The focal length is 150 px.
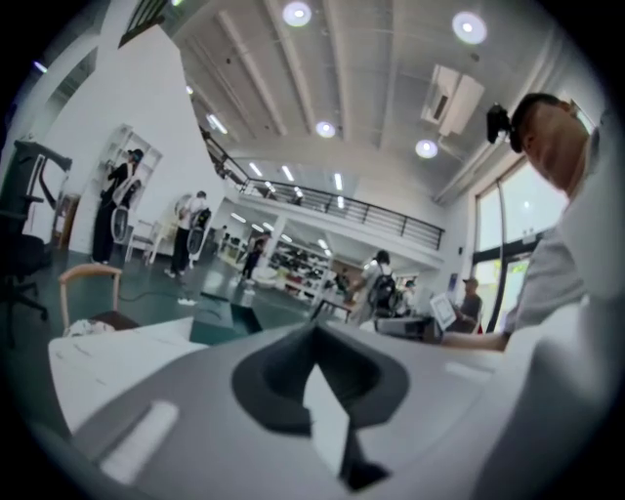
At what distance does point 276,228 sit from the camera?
4732mm

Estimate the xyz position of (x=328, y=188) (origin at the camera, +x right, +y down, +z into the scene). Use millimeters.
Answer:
(814, -3372, 7758)

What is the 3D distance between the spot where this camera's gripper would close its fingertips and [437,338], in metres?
0.269

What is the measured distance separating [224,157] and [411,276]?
340.17 inches

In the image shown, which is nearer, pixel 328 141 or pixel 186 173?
pixel 186 173

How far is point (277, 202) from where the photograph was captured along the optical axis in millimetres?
4808

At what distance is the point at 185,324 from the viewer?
0.376 metres

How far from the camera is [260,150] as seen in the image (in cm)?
593.1

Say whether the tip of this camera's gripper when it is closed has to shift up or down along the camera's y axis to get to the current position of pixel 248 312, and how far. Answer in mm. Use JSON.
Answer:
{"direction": "down", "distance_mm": 253}

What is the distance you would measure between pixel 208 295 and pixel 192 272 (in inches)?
112.39

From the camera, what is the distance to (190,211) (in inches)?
80.49

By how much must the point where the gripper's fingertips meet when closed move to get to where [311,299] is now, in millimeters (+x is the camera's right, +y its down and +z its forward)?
(-105, 1650, 4809)

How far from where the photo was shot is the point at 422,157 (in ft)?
12.600

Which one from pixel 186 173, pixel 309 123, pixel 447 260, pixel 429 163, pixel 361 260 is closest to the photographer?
pixel 186 173

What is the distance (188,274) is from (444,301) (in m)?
3.443

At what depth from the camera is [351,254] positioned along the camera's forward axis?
7070mm

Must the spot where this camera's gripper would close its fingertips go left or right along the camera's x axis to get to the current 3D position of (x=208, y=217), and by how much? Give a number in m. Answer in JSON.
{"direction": "left", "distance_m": 1.885}

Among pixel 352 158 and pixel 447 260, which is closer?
pixel 447 260

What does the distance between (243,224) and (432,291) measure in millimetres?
8776

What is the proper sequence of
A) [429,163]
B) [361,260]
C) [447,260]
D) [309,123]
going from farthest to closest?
[361,260], [309,123], [429,163], [447,260]

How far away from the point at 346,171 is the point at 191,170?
4.590 m

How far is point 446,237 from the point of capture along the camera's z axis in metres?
3.491

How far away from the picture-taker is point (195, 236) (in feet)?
7.182

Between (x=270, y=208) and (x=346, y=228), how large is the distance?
2.662 metres

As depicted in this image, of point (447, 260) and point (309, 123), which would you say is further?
point (309, 123)

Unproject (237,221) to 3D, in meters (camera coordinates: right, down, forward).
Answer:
(-4.065, -1.541, 7.298)

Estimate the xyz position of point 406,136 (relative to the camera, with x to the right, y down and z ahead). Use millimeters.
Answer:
(2923, -3590, 3495)
